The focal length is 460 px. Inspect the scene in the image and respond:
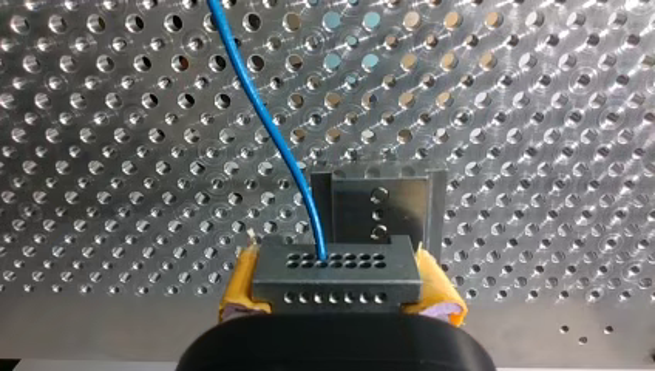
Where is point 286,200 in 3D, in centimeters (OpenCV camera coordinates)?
(-2.6, 0.1, 28.2)

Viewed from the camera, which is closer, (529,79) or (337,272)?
(337,272)

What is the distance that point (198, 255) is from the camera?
0.996 feet

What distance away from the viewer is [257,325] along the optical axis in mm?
84

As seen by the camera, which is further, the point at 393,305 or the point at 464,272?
the point at 464,272

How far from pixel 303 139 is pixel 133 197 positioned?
0.370 feet

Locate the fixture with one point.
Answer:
(379, 206)

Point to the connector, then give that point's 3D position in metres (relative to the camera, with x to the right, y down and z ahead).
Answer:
(335, 279), at (0.002, 0.019, 0.110)

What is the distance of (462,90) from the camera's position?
0.814ft

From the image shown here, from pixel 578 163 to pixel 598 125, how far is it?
2.3 centimetres

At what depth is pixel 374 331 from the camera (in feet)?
0.269

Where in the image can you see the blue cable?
[266,125]

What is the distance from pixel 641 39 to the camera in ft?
0.764

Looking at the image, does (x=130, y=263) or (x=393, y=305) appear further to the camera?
(x=130, y=263)

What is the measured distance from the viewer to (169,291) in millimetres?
320

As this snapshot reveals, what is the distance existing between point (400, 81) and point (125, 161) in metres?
0.165

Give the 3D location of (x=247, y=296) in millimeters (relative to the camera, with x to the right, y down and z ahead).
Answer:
(-20, 24, 114)

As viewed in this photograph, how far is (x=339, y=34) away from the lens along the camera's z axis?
0.778 ft

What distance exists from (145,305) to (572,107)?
295mm

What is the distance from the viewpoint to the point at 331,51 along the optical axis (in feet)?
0.791
